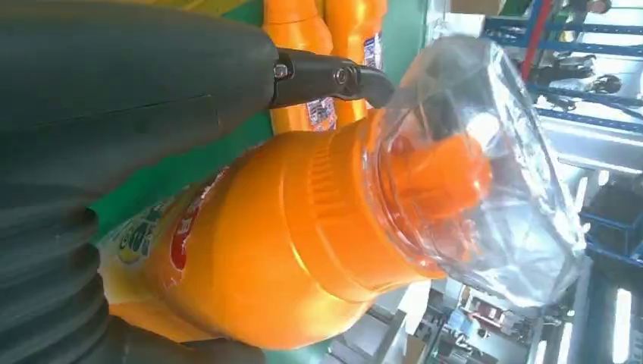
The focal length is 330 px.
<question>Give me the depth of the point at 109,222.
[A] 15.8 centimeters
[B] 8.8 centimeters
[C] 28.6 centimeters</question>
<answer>C</answer>
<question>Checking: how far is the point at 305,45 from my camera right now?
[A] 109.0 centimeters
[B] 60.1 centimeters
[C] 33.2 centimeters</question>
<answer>C</answer>
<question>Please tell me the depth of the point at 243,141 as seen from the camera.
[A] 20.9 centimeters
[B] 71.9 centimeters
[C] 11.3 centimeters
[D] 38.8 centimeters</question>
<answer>D</answer>
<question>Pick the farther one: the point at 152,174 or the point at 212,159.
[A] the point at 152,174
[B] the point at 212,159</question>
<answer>B</answer>
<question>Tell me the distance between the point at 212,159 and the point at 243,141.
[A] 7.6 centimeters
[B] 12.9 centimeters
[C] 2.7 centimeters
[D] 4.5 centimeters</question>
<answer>D</answer>
